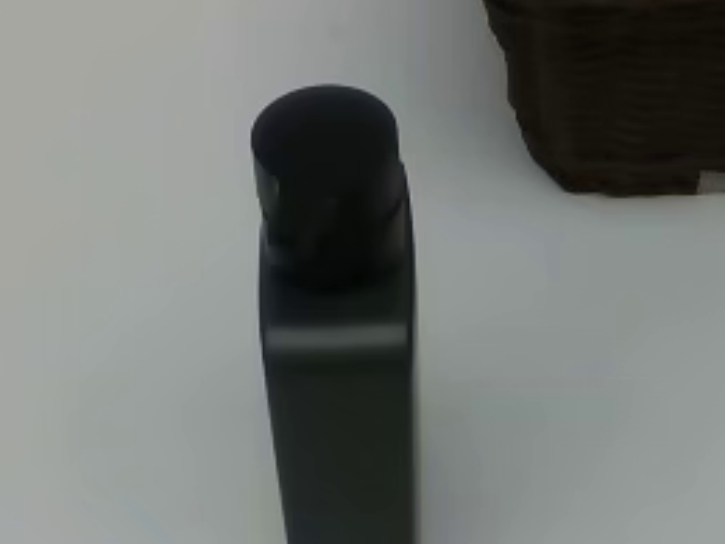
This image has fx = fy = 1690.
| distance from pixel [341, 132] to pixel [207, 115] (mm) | 226 |
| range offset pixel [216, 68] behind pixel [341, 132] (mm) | 238 |
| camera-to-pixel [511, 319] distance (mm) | 501 |
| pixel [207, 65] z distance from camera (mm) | 590 |
